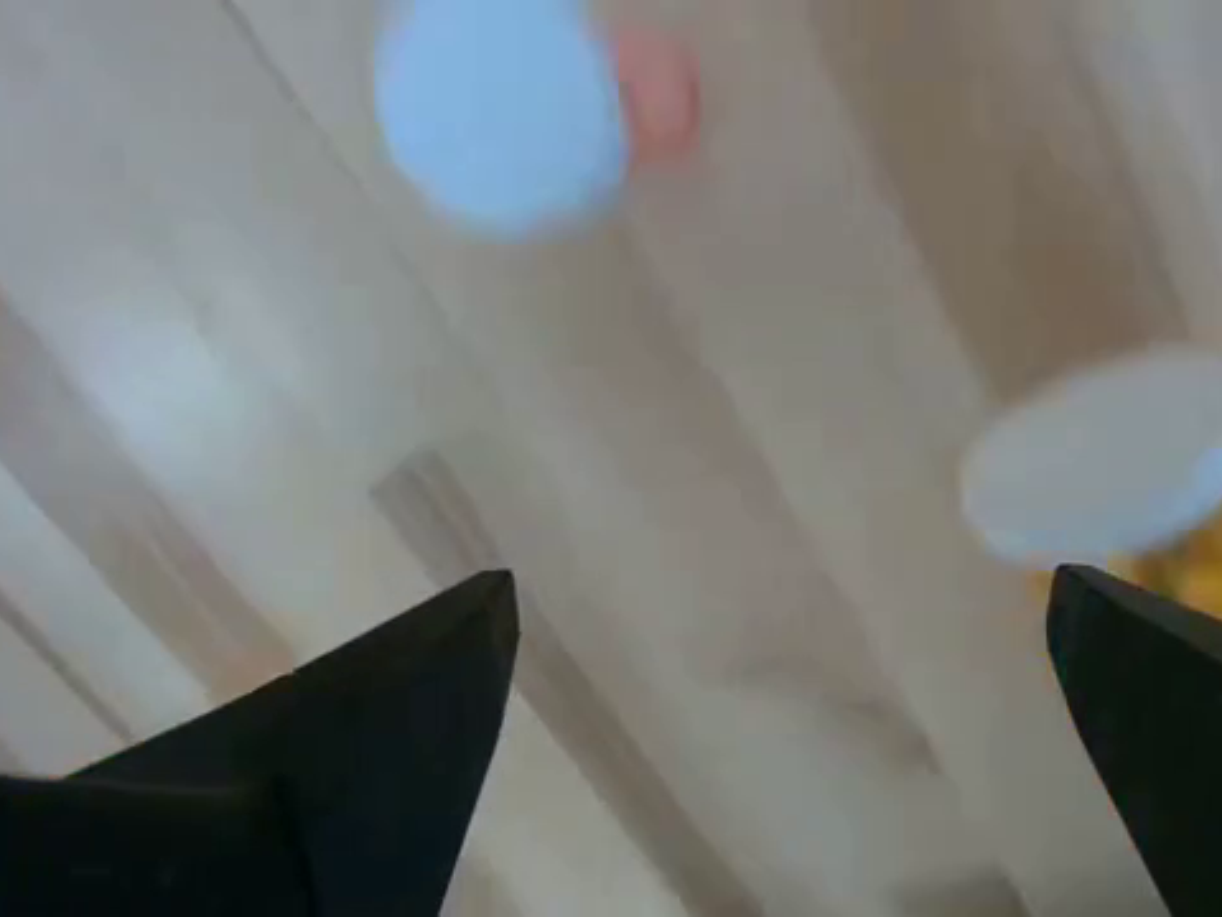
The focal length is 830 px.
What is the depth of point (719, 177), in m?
0.144
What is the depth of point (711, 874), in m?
0.222
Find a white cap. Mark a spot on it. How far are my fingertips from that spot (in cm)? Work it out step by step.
Where the fingertips would meet: pixel (783, 598), depth: about 10.9 cm
White cap: pixel (1111, 462), depth: about 14.3 cm
Ahead = object depth - fingertip depth = 14.3 - 10.9 = 3.4 cm
Right of the fingertips: about 6.0 cm
Down from the fingertips: about -1.8 cm
Distance = sqrt(ahead^2 + right^2 + down^2) = sqrt(3.4^2 + 6.0^2 + (-1.8)^2) = 7.1 cm
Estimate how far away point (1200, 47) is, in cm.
12.3
